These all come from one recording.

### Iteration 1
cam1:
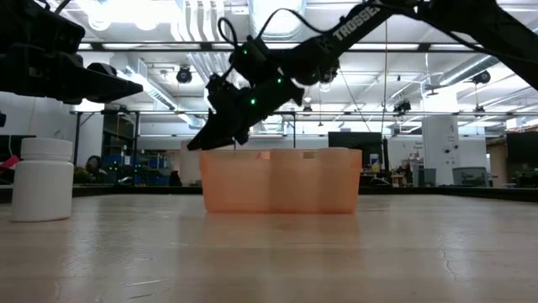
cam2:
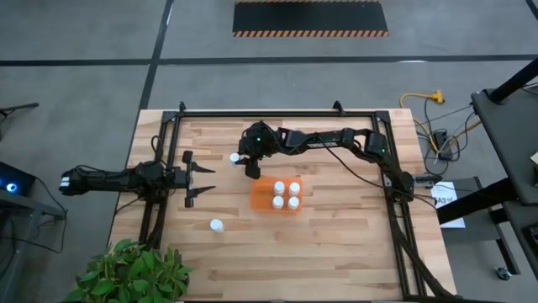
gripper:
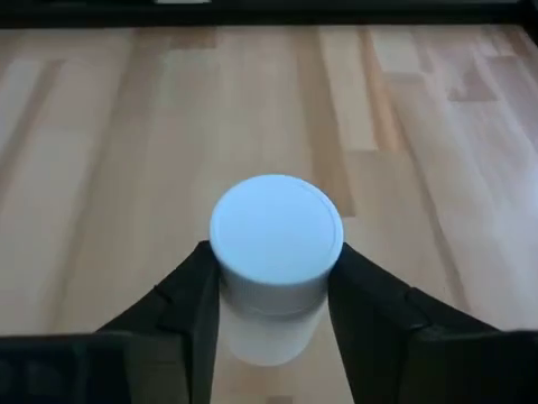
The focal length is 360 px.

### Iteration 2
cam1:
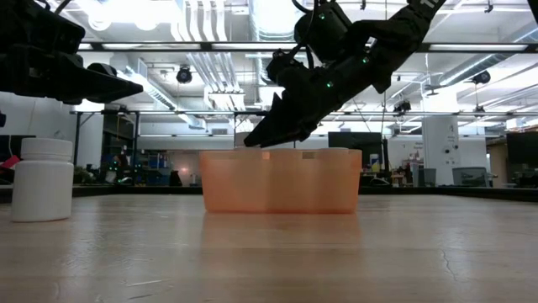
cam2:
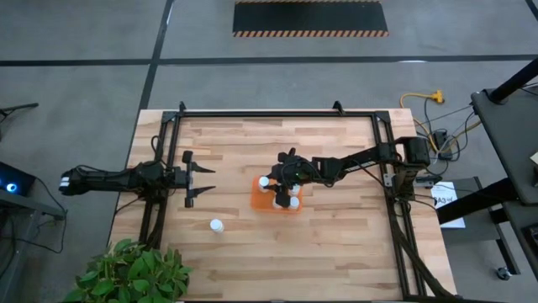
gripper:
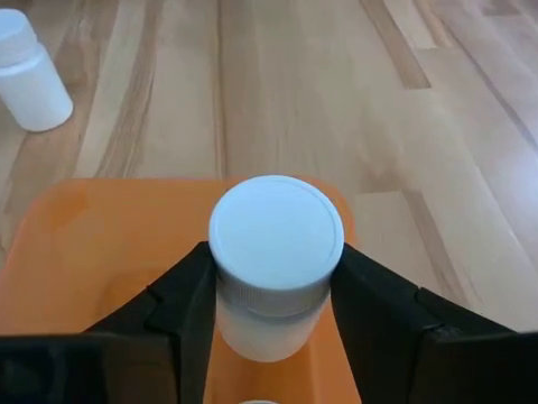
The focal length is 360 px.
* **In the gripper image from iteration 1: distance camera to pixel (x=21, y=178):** 227 mm
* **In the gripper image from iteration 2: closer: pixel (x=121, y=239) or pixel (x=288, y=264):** pixel (x=288, y=264)
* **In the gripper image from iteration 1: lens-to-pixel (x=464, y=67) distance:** 302 mm
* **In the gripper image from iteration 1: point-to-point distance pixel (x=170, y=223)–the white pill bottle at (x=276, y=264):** 138 mm
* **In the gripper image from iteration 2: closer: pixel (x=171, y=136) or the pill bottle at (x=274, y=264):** the pill bottle at (x=274, y=264)
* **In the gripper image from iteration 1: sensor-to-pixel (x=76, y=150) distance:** 241 mm
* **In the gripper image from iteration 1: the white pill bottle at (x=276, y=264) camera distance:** 88 mm
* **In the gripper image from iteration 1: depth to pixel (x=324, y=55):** 305 mm
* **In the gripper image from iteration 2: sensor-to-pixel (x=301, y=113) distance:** 269 mm
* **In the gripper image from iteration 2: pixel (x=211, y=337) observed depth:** 90 mm
